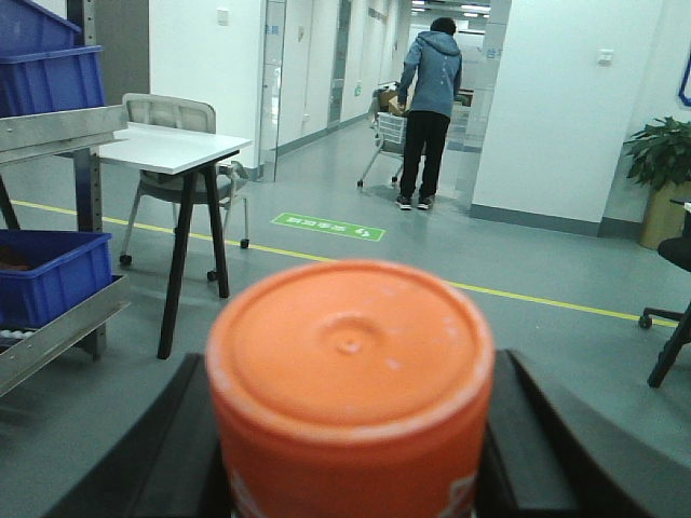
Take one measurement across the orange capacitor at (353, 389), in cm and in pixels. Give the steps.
Physical size ≈ 4.1 cm
Endpoints: (209, 389), (491, 389)
Size in pixels = 491 - 209 = 282 px
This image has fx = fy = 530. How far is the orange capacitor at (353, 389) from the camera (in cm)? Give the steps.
Distance = focal length × physical size / size in pixels = 530 × 4.1 / 282 = 7.7 cm
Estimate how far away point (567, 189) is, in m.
4.035
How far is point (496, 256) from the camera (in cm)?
346.4
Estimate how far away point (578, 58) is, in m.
3.781
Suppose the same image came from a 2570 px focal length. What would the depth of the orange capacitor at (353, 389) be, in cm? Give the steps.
Distance = focal length × physical size / size in pixels = 2570 × 4.1 / 282 = 37.4 cm
